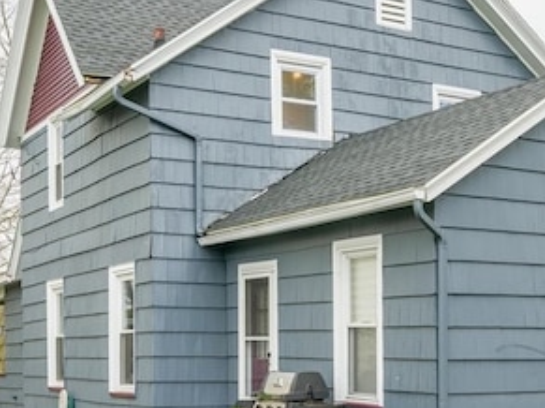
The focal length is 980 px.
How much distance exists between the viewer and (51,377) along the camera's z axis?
17046 mm

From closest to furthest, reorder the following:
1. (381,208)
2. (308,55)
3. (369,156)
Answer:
(381,208) → (369,156) → (308,55)

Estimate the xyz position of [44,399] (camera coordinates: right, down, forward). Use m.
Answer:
(-3.92, 3.38, 17.18)

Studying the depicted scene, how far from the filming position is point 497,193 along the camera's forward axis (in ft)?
31.6

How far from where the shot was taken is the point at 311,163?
526 inches

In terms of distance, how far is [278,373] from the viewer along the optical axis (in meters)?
10.4

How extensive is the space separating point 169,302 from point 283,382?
2914mm

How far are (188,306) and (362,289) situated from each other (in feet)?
10.3

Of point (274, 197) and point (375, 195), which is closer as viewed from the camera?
point (375, 195)

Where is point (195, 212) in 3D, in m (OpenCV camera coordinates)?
(-0.98, 0.12, 12.87)

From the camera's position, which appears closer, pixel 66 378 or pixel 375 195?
pixel 375 195

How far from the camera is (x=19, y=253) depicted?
19943 mm

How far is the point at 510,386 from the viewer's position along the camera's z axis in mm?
9486

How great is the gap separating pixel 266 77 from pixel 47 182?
543cm

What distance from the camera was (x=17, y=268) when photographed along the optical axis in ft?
65.6

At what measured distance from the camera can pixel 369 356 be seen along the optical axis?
33.6 feet

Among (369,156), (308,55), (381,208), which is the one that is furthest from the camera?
(308,55)

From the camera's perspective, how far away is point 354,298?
10494 mm

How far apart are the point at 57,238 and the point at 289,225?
707 centimetres

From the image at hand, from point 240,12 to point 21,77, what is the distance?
604cm

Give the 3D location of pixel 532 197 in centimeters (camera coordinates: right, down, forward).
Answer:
(265, -8, 987)

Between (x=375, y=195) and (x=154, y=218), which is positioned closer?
(x=375, y=195)

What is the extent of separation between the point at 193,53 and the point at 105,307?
3936 millimetres
